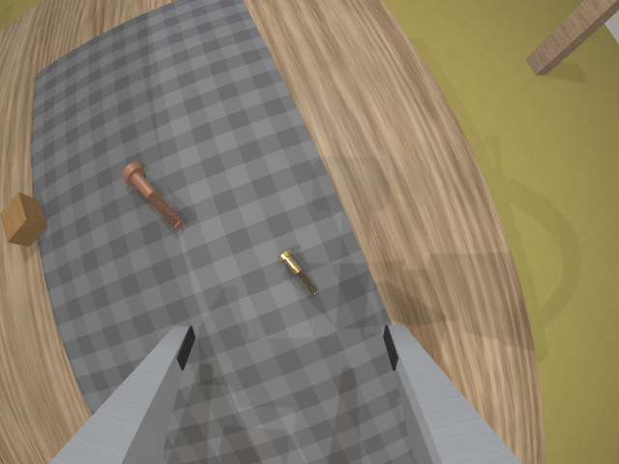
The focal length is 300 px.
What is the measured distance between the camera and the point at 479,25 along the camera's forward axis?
4.617ft

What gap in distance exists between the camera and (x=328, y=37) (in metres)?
0.22

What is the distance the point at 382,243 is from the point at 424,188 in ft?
0.17

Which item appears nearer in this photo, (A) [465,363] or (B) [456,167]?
(A) [465,363]

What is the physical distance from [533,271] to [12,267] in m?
1.64

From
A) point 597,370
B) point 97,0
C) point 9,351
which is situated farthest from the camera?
point 597,370

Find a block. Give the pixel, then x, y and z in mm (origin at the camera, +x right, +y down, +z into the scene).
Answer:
(22, 219), at (-199, -8, 145)

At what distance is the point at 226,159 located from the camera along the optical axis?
0.19m

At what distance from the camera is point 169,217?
0.17 meters

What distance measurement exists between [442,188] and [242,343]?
16.9cm

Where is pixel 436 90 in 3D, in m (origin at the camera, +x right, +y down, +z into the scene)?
(0.104, -0.115, 0.215)

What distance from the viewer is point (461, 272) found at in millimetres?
191

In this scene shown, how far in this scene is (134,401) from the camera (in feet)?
0.24

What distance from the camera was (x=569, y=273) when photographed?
3.845 feet

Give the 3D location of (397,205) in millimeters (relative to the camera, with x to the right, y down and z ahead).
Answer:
(58, -18, 195)

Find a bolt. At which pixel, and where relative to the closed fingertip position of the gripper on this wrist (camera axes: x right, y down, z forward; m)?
[297, 270], offset (0.002, -0.018, 0.059)

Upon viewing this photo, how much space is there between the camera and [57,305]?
0.16m

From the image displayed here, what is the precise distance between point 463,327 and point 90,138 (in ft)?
1.01

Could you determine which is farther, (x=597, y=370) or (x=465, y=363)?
(x=597, y=370)
